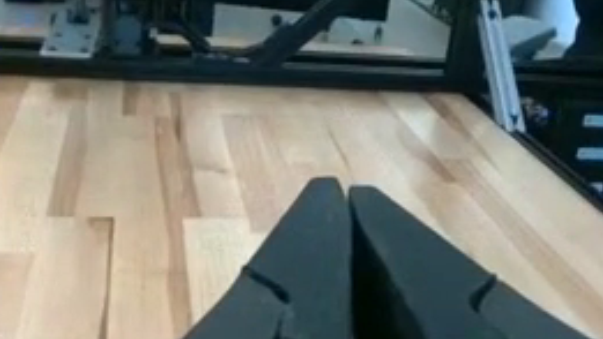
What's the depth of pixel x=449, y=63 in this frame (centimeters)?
Estimated at 62.1 cm.

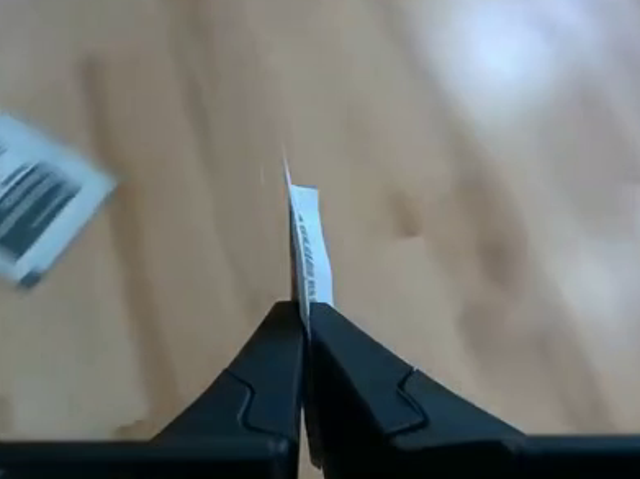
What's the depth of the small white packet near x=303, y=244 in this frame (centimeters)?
Estimated at 11.7 cm.

